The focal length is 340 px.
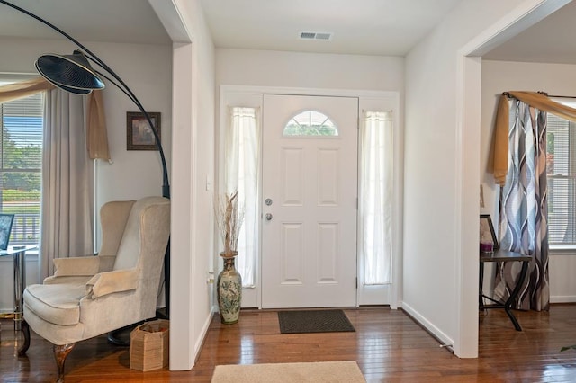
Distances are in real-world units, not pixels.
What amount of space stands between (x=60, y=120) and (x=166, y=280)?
1.74 m

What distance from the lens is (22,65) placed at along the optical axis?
3.05 meters

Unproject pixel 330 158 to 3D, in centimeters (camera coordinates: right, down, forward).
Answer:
(43, -33, 338)

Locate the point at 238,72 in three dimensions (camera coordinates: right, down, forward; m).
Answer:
(-0.48, -1.16, 3.27)

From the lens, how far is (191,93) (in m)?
2.21

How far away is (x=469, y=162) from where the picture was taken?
2393 mm

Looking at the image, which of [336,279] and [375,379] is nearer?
[375,379]

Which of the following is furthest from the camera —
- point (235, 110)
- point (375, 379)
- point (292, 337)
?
point (235, 110)

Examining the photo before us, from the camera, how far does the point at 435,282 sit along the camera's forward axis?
2.75 metres

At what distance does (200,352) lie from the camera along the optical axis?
2.45 m

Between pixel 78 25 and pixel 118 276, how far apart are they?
6.92 feet

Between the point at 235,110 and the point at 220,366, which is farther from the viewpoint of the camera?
the point at 235,110

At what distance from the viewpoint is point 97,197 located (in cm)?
311

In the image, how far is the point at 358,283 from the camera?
11.2 ft

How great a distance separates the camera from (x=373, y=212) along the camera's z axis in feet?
11.2

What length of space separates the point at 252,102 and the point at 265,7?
947mm

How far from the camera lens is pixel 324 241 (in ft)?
11.1

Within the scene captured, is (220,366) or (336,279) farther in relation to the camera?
(336,279)

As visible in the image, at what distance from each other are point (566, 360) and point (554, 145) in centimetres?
232

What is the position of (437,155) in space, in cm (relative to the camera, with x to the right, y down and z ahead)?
(122, -29, 272)

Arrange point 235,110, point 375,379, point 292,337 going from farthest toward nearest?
point 235,110, point 292,337, point 375,379

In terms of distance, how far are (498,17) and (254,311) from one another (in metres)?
3.03

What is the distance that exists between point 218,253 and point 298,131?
144 cm
